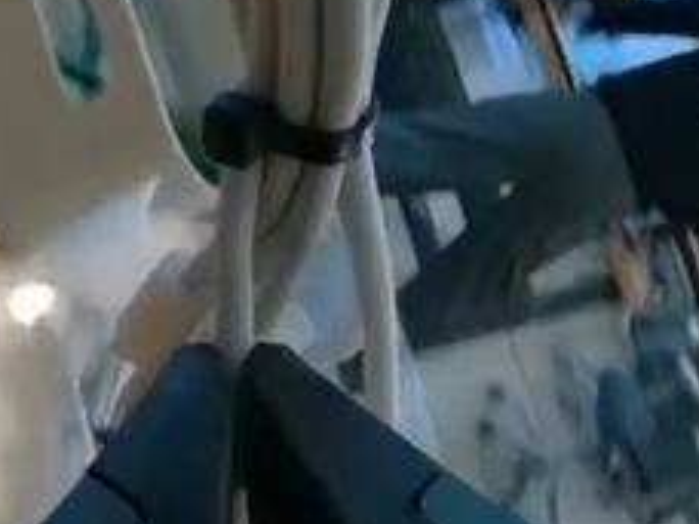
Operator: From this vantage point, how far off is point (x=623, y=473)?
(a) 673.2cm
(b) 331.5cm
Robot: (b) 331.5cm
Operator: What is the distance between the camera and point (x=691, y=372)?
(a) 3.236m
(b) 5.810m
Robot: (a) 3.236m
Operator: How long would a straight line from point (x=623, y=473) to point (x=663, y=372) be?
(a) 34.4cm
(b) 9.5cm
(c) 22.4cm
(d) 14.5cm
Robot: (a) 34.4cm
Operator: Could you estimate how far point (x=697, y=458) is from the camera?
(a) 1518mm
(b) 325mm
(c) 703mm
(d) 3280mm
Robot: (d) 3280mm
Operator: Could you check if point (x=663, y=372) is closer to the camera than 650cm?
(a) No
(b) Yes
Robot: (b) Yes
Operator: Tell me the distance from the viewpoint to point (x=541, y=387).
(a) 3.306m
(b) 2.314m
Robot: (a) 3.306m
